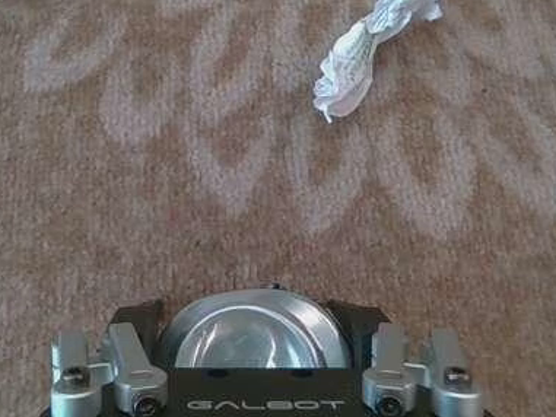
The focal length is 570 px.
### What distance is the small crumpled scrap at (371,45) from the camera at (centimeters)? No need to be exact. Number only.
26

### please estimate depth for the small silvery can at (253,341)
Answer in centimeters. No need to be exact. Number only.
19

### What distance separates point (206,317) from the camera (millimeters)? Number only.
192

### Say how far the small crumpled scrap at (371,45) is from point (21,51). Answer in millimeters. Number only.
163

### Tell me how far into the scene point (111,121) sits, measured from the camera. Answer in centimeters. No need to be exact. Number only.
25

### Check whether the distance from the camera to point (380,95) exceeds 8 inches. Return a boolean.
true

